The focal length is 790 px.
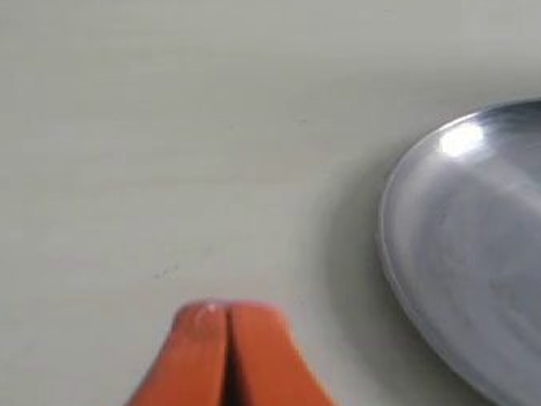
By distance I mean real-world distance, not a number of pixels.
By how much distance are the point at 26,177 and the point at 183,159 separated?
8.7 cm

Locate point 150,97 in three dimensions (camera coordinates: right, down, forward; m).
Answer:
(-0.076, -0.067, 0.502)

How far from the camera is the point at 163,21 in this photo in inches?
23.10

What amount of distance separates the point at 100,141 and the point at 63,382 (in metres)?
0.175

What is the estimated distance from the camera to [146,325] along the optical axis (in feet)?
1.151

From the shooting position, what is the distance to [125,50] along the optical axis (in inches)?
21.65

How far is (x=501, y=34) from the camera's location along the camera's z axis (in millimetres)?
571

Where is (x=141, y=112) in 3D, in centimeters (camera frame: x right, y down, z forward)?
(-8.0, -5.6, 48.8)

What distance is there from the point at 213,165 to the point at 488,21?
0.265 meters

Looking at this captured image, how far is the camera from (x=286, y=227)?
1.326 ft

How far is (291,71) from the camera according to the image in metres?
0.530

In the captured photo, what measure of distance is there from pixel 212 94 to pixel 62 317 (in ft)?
0.658

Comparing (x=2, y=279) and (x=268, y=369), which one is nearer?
(x=268, y=369)

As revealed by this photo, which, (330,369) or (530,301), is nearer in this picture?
(330,369)

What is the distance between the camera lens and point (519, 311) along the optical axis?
1.187 feet

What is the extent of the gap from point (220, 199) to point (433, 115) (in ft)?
0.497

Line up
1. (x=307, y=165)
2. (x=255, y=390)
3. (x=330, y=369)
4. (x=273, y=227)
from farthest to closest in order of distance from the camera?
1. (x=307, y=165)
2. (x=273, y=227)
3. (x=330, y=369)
4. (x=255, y=390)

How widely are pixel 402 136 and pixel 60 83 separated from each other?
0.224 m

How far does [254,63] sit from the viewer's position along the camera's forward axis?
0.537 metres

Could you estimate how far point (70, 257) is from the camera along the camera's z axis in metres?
0.384

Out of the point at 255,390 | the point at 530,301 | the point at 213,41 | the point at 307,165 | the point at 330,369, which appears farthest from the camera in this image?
the point at 213,41

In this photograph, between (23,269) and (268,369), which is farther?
(23,269)

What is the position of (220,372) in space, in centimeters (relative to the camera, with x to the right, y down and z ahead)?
(-0.6, 2.0, 9.6)
